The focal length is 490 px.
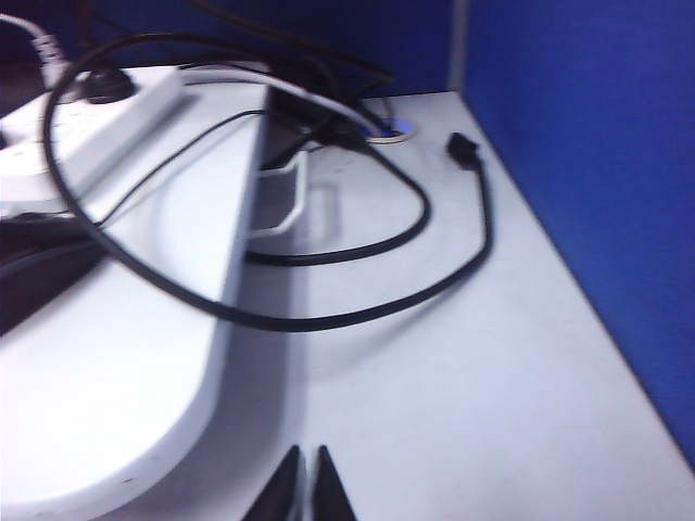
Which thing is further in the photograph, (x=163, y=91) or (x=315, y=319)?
(x=163, y=91)

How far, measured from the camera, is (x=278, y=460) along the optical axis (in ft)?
0.724

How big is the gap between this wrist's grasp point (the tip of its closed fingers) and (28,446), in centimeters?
12.8

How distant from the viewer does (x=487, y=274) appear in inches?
12.51

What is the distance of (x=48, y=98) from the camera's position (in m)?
0.250

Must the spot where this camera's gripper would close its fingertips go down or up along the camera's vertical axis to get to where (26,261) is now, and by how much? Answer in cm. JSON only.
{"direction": "up", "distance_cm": 3.6}

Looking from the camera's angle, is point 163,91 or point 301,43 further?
point 301,43

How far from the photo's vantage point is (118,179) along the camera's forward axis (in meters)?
0.310

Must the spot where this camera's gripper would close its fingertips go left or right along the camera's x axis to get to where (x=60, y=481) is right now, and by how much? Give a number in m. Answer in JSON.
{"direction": "left", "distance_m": 0.085}

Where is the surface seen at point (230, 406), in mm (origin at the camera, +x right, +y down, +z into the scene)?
(-61, 73, 244)

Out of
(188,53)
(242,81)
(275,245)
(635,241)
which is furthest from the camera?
(188,53)

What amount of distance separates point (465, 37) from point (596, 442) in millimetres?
425

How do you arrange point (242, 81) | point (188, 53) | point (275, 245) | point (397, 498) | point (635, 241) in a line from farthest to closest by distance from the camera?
point (188, 53), point (242, 81), point (275, 245), point (635, 241), point (397, 498)

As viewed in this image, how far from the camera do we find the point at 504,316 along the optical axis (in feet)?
0.947

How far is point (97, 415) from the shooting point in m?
0.177

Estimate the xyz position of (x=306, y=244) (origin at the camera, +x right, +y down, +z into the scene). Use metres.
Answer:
(-0.033, -0.010, 0.348)

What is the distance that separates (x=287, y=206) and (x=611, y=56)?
0.234m

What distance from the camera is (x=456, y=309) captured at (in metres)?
0.293

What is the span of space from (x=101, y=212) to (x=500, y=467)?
0.813 ft

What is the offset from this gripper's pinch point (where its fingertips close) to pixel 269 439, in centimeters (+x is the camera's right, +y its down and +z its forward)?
(-3.0, 4.6, 13.3)

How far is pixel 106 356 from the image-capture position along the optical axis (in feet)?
0.649

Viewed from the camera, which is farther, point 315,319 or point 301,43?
point 301,43

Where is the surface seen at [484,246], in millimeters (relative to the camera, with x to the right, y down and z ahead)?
(90, -8, 338)

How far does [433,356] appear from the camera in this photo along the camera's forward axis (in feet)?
0.873

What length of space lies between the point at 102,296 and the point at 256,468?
0.104m

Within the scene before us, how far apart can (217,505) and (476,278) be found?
0.196 meters

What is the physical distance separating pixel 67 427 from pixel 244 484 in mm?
75
